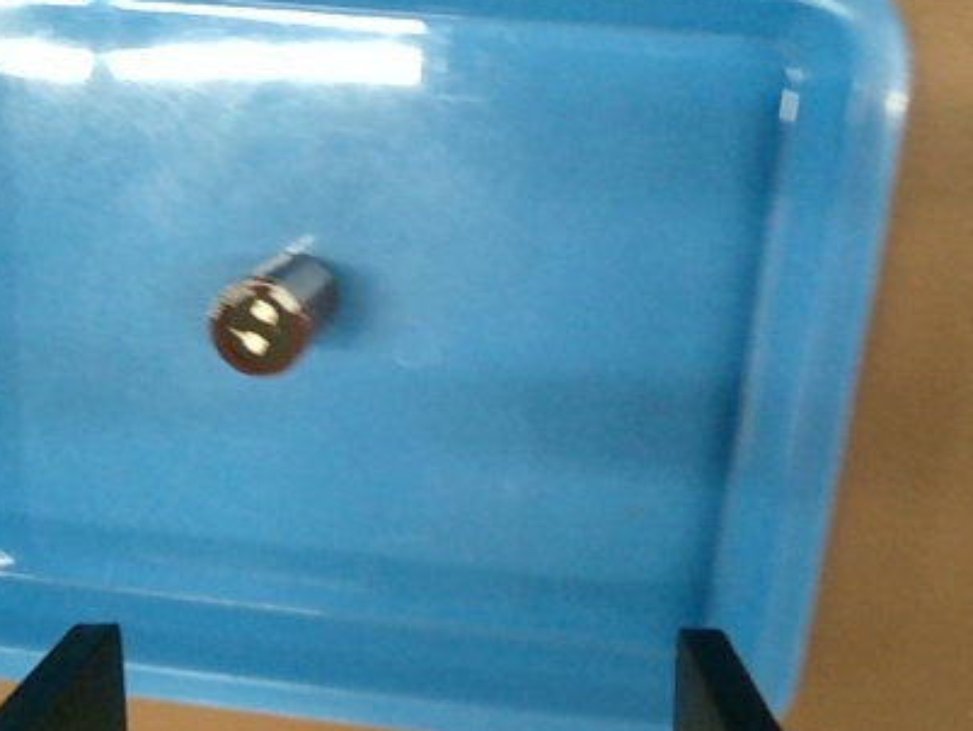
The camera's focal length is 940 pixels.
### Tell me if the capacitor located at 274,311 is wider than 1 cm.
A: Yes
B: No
A

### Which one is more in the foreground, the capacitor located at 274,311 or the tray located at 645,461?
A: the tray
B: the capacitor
B

